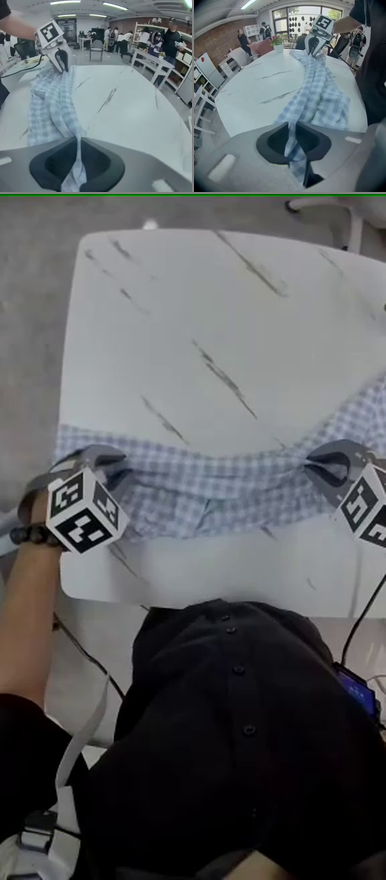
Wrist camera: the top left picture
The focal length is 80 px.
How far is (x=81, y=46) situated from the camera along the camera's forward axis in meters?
4.779

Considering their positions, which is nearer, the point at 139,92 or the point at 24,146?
the point at 24,146

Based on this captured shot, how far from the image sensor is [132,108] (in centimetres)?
22.7

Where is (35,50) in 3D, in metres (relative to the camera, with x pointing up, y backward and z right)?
(1.163, -1.313, -1.426)

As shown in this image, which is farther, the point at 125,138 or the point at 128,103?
the point at 128,103

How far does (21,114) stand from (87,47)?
548.7cm

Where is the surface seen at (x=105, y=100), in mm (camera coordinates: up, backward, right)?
(-14, -234, 28)

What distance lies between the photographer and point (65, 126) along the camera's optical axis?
0.428 feet

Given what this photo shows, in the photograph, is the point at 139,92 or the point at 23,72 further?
the point at 23,72

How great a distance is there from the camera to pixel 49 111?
161mm

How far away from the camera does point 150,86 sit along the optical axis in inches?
13.75

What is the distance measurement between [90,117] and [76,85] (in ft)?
0.461

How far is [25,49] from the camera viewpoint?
1.092 metres

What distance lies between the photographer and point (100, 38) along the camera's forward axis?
467.7 centimetres

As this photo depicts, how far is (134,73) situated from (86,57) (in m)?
3.282

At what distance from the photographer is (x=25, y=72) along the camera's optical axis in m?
0.578

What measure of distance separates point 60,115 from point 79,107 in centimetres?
6.3

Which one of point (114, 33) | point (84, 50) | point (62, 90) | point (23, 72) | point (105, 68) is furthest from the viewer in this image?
point (84, 50)

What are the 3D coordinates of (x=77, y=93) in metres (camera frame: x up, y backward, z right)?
(0.009, -0.239, -0.061)

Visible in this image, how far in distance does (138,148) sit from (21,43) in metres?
2.303

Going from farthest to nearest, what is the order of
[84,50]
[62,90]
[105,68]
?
[84,50], [105,68], [62,90]

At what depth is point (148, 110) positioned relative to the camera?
0.233m

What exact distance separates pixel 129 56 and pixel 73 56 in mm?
2501
